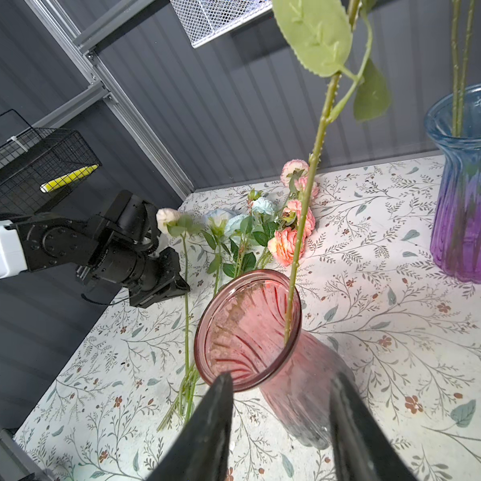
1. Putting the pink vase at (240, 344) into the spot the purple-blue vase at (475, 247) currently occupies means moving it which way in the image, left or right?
Right.
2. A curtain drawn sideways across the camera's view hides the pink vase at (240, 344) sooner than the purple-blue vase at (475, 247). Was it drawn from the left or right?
Left.
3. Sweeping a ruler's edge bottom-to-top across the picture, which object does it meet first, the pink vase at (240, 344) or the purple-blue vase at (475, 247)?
The pink vase.
